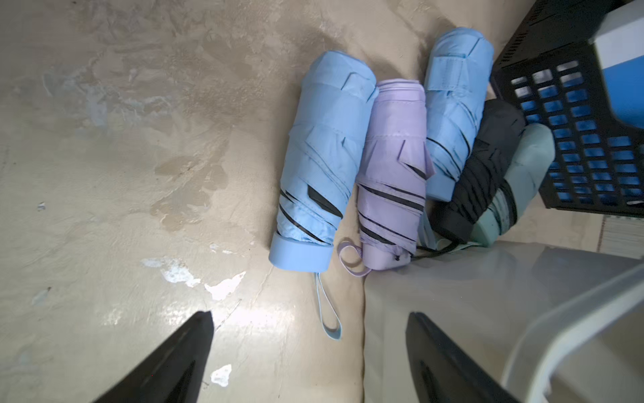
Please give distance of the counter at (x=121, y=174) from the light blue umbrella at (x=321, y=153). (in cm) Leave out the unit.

13.4

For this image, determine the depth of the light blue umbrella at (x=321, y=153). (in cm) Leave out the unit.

16.1

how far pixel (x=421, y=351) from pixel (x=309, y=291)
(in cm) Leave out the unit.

13.4

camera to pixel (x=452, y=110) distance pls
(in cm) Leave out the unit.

21.6

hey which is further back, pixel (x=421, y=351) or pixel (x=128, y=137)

pixel (x=128, y=137)

